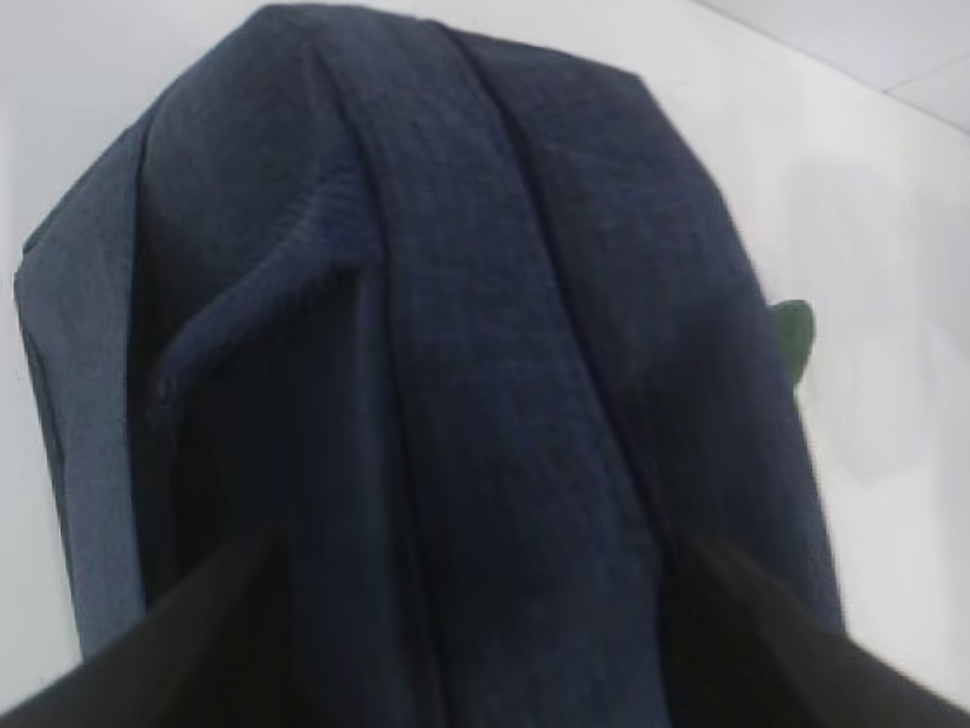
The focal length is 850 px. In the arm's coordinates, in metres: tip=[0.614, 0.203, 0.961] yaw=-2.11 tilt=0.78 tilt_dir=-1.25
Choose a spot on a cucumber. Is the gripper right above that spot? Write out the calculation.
Cucumber: pixel (794, 335)
Going straight down, the gripper lands at: (151, 547)
Gap right in the image ≈ 0.319 m
Gap up in the image ≈ 0.108 m
Image right, in the arm's axes = (cos(yaw), sin(yaw)) = (cos(-2.11), sin(-2.11)) = (-0.513, -0.858)
Image up, in the arm's axes = (-sin(yaw), cos(yaw)) = (0.858, -0.513)
Move = gap right × image right + gap up × image up = 0.319 × (-0.513, -0.858) + 0.108 × (0.858, -0.513) = (-0.071, -0.329) m
Target = tip + move = (0.614, 0.203) + (-0.071, -0.329) = (0.543, -0.126) m
Distance to move = √((-0.071)² + (-0.329)²) = 0.337 m
Lined up (within 0.02 m)? 0.337 ≥ 0.02, so no
